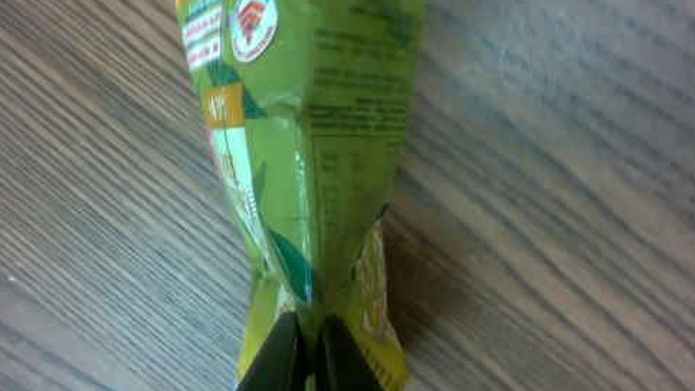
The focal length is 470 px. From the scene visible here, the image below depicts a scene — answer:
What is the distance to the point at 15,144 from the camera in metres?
0.154

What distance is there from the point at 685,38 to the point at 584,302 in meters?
0.079

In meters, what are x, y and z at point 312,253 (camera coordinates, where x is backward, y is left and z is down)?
(-0.081, 0.006, 0.010)

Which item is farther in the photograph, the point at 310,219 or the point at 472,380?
the point at 472,380

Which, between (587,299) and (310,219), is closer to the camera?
(310,219)

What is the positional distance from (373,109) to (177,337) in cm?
12.1

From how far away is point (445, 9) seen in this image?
0.132m

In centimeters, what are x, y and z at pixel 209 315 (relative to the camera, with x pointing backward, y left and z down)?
(-16.2, 4.8, 4.2)

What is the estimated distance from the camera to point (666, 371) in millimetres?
151

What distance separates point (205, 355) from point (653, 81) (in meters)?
0.165

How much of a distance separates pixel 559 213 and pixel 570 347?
0.043 metres

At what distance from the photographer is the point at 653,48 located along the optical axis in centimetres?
13.0

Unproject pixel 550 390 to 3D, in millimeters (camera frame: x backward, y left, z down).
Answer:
(-156, -64, 61)

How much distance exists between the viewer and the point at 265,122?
81 mm

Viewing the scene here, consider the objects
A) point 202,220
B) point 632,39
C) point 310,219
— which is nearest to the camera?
point 310,219

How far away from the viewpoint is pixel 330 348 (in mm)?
78

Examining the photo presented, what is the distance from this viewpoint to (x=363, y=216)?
8.8 cm

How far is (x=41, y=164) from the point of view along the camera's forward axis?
0.508ft

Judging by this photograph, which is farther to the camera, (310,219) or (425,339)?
(425,339)

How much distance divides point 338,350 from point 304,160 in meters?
0.032

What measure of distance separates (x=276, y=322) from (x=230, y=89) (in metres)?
0.045

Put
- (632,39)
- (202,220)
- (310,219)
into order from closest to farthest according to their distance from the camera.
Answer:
(310,219)
(632,39)
(202,220)

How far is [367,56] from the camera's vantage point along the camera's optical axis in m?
0.088
